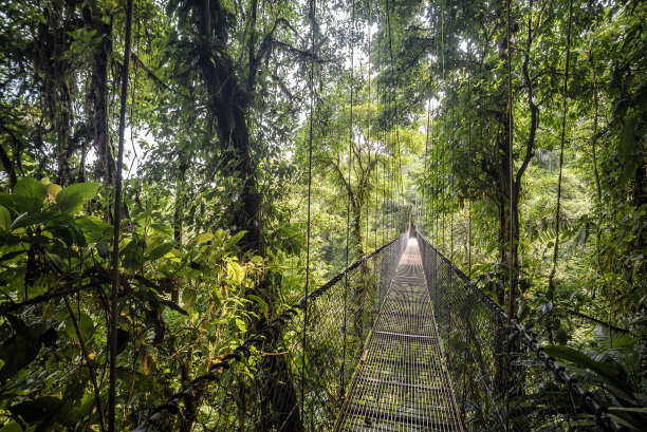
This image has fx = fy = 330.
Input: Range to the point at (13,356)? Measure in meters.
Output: ~1.48 meters.
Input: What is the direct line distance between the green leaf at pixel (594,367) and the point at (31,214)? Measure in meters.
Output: ~3.47 meters.
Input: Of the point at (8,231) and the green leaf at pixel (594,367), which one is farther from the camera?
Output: The green leaf at pixel (594,367).
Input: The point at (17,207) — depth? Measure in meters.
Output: ~1.62 meters.
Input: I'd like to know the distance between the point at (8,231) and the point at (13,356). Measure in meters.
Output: ~0.57 meters.
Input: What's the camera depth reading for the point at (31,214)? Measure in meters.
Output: ~1.62 meters.
